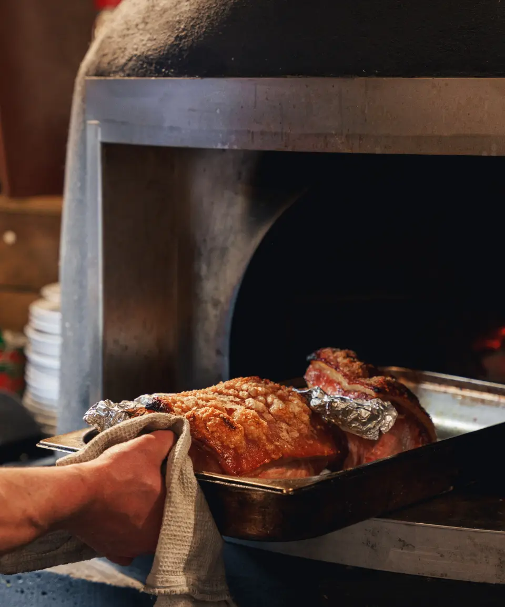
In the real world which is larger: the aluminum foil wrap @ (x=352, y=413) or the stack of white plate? bigger is the stack of white plate
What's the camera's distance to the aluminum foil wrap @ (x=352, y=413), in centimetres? Looks like 171 cm.
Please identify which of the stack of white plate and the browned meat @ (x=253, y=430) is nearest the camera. That would be the browned meat.
